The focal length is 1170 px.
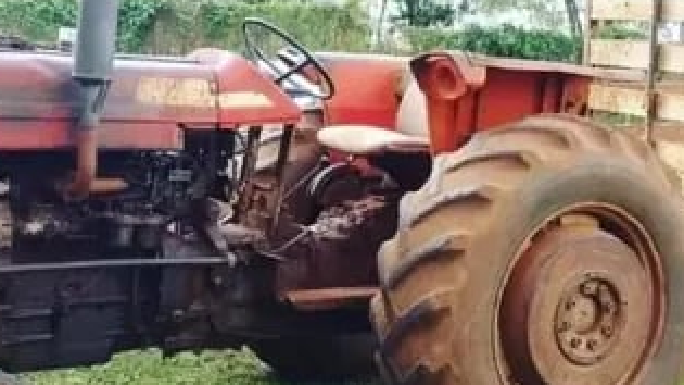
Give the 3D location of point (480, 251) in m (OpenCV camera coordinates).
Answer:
(0.38, 0.16, 3.21)

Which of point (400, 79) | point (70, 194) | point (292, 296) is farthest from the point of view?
point (400, 79)

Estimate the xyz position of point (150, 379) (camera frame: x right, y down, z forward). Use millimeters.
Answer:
(-716, 700, 4521)

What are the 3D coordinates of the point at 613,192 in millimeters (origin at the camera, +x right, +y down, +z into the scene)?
(822, 1, 3515)

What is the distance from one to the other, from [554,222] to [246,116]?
0.98 m

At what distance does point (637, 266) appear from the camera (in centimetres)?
360

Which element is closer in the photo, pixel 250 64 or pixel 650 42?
pixel 250 64

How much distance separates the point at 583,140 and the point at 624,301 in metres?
0.51

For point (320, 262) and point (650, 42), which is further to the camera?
point (650, 42)

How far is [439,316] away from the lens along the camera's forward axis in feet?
10.4

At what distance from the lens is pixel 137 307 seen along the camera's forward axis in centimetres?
341

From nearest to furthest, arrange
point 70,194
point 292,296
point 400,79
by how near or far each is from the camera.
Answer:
point 70,194, point 292,296, point 400,79

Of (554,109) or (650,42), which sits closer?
(554,109)

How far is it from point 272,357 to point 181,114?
1499 mm

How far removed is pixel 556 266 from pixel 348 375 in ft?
4.48

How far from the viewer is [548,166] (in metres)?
3.37

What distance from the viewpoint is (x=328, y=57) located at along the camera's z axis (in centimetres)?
440

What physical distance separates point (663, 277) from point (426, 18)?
18678mm

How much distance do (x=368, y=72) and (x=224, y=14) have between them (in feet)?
35.5

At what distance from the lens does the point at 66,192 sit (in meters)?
3.16

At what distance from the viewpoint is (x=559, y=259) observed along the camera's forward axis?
3.42 metres

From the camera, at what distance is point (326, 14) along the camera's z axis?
1651 cm

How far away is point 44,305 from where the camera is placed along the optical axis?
3246mm
